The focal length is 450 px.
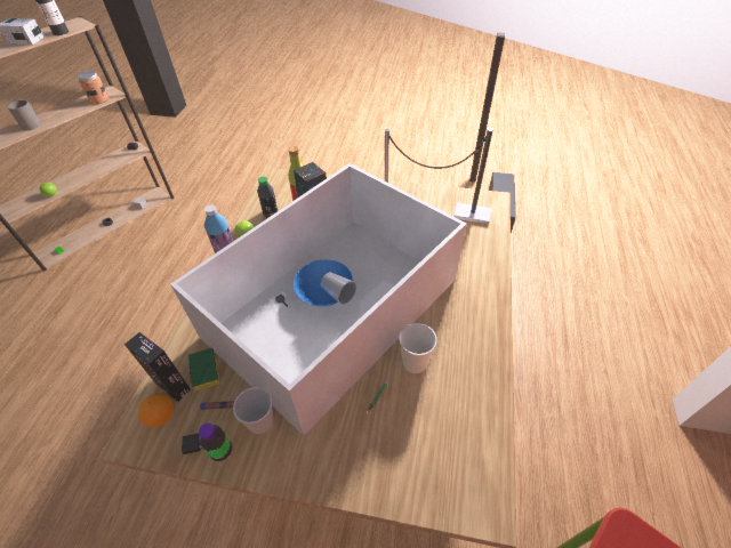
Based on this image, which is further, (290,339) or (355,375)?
(290,339)

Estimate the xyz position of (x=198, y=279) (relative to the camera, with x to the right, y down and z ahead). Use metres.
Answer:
(-0.396, 0.012, 1.060)

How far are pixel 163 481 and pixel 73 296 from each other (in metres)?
1.054

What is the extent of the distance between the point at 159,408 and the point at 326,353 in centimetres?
41.3

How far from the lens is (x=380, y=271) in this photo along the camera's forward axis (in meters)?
1.317

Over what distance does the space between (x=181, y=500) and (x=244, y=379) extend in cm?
71.9

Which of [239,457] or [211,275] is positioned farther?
[211,275]

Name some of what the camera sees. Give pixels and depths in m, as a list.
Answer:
- cup [255,410]: 1.034 m
- bottle [217,228]: 1.266 m
- bowl [312,281]: 1.285 m

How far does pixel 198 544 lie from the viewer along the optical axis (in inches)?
55.50

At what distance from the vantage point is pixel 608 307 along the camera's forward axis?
1975mm

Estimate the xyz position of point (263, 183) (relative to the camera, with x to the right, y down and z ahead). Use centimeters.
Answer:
(-31.8, -28.2, 139.3)

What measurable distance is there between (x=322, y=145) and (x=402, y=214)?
5.778 feet

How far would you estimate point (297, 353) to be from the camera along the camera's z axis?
1140 millimetres

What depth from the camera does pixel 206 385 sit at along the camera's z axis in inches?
42.35

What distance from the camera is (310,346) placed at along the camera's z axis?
1.152 m

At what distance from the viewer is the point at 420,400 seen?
1.053 m

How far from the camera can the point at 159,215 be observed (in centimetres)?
244.5

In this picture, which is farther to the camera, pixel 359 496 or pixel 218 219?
pixel 218 219
